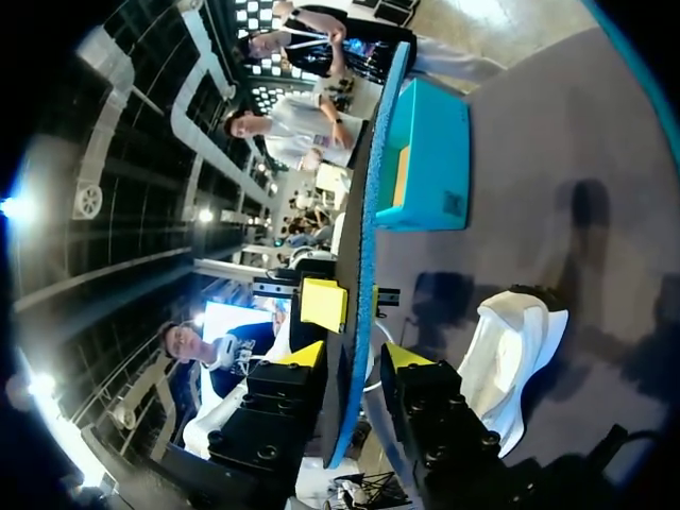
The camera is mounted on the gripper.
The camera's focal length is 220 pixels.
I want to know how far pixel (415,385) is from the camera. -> approx. 2.8 in
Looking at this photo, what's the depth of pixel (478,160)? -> approx. 13.9 in
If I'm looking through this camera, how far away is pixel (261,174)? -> approx. 258.3 in
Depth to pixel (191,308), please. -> approx. 200.9 in
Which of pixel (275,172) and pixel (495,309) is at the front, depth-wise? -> pixel (495,309)
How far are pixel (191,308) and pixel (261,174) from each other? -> approx. 187.6 in
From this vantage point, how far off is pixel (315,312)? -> approx. 5.1 in
